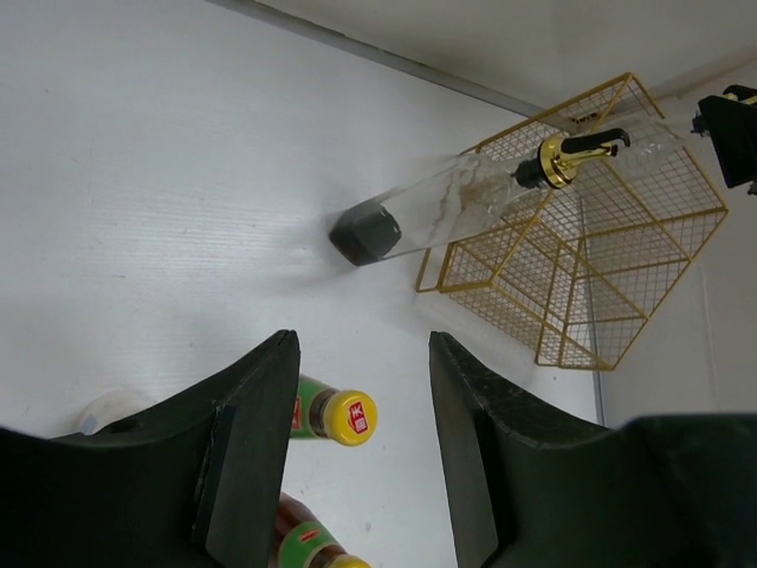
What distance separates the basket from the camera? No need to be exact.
78 cm.

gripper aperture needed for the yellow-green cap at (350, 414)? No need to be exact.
3 cm.

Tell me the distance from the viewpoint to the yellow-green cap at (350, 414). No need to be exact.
28 cm.

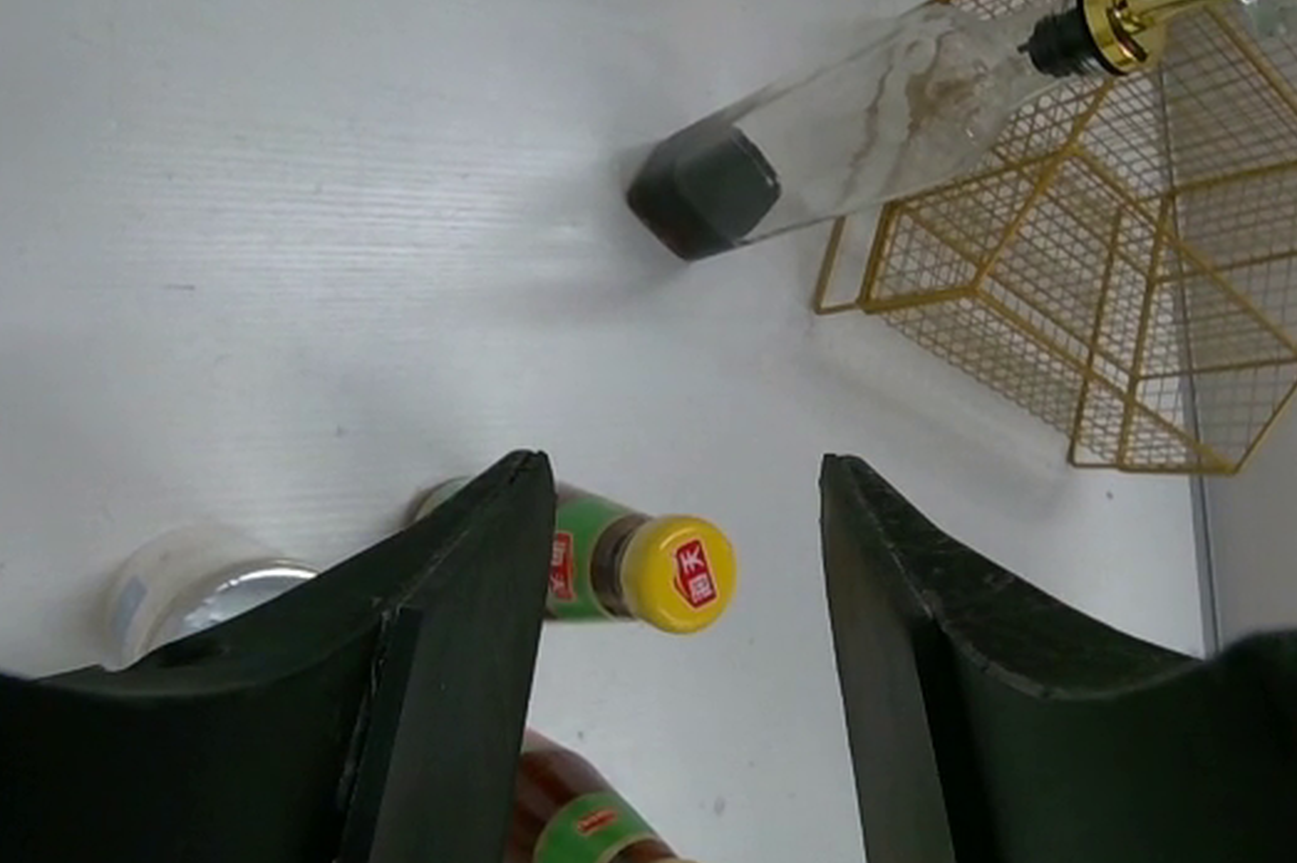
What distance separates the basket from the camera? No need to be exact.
70 cm.

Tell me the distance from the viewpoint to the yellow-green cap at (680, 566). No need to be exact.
27 cm.

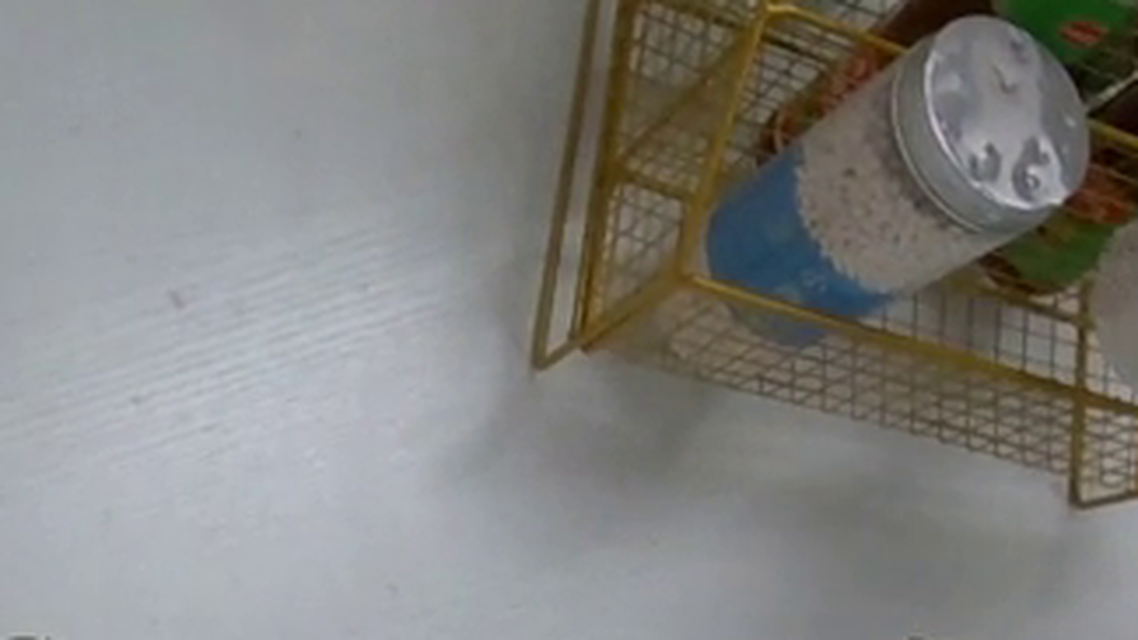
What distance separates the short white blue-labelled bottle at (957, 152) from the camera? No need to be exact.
35 cm.

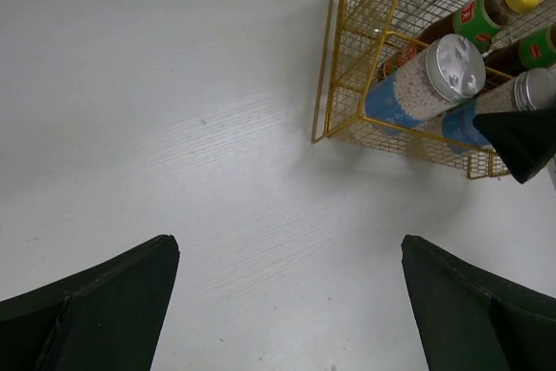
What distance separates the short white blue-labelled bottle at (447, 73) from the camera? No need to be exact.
31 cm.

